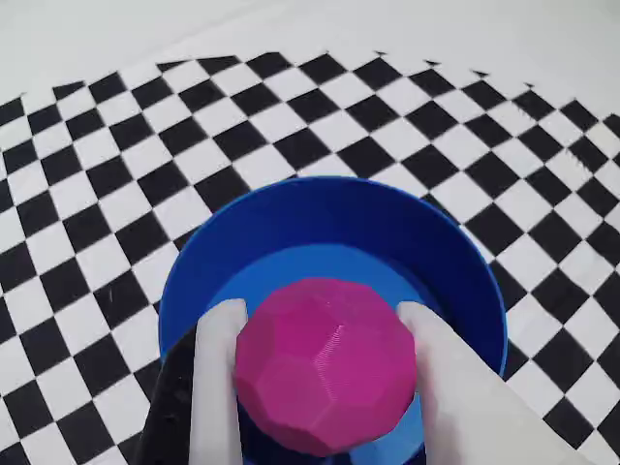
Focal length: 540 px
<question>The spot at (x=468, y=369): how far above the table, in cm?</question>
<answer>8.9</answer>
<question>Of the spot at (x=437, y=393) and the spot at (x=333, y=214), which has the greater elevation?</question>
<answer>spot at (x=437, y=393)</answer>
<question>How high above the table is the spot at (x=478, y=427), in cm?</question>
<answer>9.7</answer>
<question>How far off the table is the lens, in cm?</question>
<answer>17.4</answer>
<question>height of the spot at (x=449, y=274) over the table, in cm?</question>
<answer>1.9</answer>
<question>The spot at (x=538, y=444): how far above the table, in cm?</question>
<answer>10.2</answer>
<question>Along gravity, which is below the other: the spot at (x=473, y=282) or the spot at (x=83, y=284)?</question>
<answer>spot at (x=83, y=284)</answer>
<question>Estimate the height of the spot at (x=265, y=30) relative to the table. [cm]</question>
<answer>0.0</answer>
